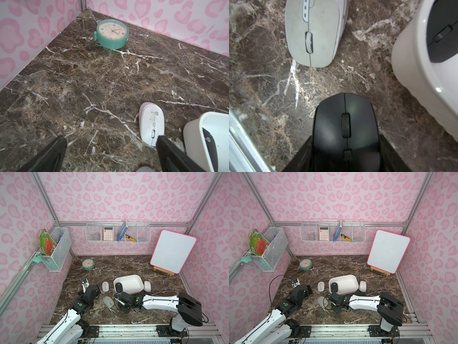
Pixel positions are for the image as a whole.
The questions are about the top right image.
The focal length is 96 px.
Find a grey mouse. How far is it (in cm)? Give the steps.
Position in the image: (314, 32)
Endpoints: (285, 33), (342, 33)
Apparent span = 342 - 285 = 57 px
Physical span: about 6.2 cm
Distance = focal length * physical span / apparent span = 96 * 6.2 / 57 = 10.4 cm
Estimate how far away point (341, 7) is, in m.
0.09
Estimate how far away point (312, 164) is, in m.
0.07
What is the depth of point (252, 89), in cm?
13.1
